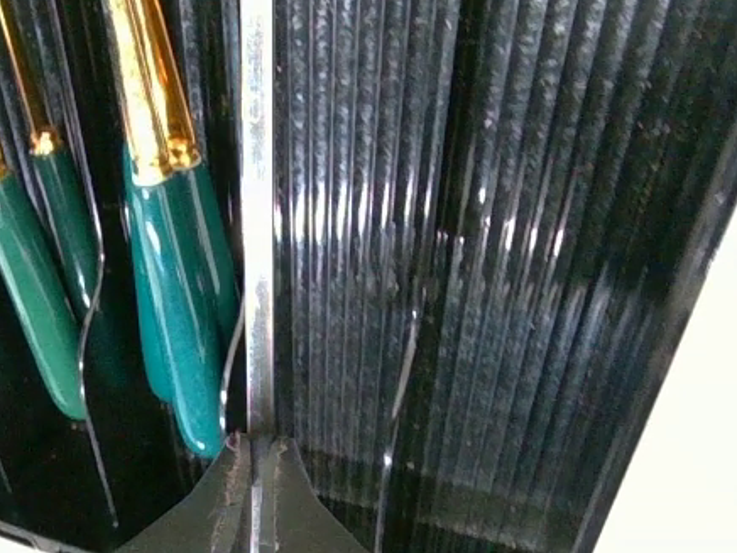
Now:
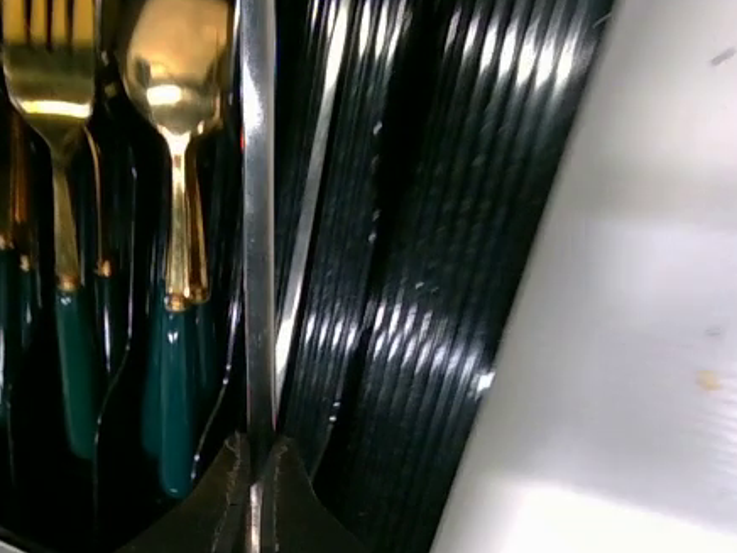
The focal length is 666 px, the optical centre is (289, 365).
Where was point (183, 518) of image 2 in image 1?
on the gripper
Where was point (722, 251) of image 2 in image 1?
out of view
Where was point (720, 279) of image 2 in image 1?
out of view
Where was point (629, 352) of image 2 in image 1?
out of view
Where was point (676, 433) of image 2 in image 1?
out of view
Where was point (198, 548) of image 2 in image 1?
on the gripper
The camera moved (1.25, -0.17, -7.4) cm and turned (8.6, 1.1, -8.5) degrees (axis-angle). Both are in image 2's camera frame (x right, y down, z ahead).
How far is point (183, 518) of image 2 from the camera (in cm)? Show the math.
Same point in image 1: it moves with the camera, so can't triangulate
Depth by eye ≈ 9.5 cm
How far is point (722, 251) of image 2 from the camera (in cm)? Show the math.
Same point in image 1: out of view, so can't triangulate
Depth by eye ≈ 18.1 cm
